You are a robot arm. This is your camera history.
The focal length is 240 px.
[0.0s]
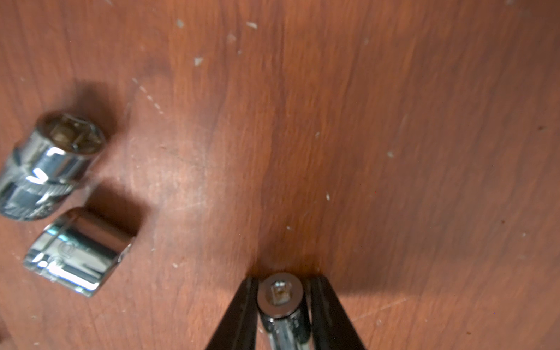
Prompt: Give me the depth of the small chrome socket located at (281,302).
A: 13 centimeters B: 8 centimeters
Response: B

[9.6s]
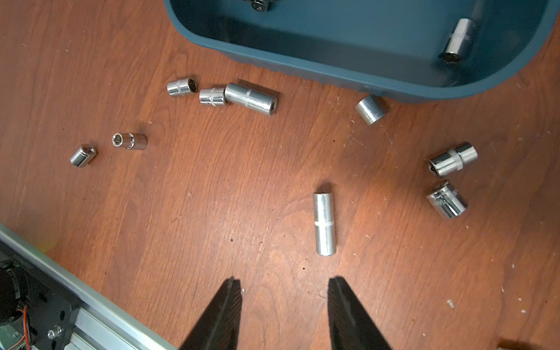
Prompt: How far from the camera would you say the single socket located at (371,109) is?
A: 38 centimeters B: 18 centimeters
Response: B

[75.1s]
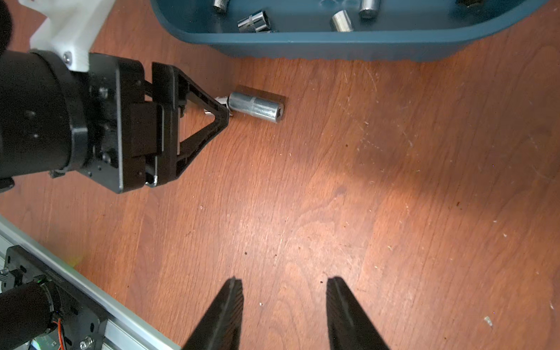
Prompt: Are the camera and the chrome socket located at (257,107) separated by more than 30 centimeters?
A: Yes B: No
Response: B

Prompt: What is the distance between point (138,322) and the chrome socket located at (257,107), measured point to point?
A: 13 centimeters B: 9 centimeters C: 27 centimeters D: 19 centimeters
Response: C

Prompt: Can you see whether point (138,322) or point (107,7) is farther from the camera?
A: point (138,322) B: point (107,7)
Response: A

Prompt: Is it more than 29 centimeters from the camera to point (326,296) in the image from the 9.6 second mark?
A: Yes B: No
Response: B

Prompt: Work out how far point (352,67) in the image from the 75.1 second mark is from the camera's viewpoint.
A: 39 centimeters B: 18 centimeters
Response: B

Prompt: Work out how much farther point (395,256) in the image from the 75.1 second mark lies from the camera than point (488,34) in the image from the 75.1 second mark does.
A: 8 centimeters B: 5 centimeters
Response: A

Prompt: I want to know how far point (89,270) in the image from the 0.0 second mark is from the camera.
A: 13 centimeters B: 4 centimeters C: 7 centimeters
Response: C

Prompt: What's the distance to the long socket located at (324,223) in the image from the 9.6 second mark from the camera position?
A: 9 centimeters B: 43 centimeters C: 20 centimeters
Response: C

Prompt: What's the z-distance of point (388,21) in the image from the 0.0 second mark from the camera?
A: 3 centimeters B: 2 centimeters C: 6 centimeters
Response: C

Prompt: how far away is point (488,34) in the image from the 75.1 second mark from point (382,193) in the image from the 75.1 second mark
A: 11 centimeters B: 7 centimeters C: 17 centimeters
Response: A

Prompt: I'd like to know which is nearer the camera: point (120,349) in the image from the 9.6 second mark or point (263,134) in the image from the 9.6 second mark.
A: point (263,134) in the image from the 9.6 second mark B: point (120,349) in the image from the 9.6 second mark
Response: A

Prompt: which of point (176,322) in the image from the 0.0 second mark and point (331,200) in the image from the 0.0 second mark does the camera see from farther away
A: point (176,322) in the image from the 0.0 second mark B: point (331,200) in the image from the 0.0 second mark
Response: A

